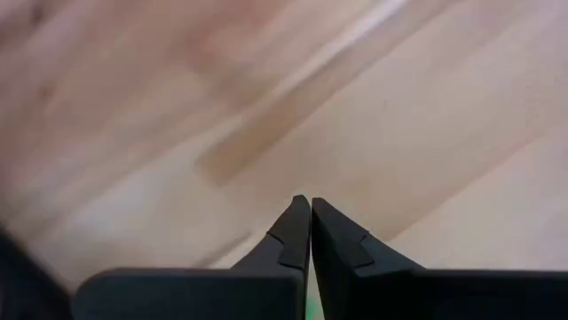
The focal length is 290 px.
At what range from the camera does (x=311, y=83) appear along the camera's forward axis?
0.123m

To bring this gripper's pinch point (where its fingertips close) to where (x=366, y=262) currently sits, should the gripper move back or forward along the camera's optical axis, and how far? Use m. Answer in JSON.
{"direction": "back", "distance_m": 0.049}

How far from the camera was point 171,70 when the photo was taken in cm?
11.6

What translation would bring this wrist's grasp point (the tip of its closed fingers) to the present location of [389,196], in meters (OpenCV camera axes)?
(0.039, -0.003, 0.028)

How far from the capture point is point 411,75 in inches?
5.03

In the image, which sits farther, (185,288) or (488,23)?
(488,23)

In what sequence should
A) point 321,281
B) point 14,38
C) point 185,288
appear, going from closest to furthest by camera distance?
1. point 185,288
2. point 321,281
3. point 14,38

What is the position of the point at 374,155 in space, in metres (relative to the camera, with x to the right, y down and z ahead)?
(0.041, -0.003, 0.133)

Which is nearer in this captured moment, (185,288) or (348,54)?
(185,288)

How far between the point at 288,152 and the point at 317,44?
4.7 cm

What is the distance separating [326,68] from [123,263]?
0.409ft

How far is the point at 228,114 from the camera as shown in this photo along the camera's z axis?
0.400 feet

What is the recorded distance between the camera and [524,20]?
5.07 inches

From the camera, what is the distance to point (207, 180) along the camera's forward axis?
12.6cm

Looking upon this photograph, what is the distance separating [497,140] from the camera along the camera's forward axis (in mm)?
138

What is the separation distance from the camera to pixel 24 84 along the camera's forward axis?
4.36 inches

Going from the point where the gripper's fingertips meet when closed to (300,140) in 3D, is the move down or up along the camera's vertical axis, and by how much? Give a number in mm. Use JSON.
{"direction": "up", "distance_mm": 29}

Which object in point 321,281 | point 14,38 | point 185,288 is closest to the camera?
point 185,288

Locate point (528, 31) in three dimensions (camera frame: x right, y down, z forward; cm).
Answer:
(11.1, -6.0, 13.0)

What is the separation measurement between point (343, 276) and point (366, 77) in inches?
3.52

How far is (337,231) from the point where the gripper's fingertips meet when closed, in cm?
3.3

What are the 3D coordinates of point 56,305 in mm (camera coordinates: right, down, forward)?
(-99, 62, 123)

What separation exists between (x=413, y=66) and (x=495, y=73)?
1.62 inches

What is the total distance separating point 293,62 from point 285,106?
18 millimetres

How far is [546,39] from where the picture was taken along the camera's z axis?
0.132m

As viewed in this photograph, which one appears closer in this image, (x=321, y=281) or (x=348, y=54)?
(x=321, y=281)

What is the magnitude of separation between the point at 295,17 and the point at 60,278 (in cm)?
15.2
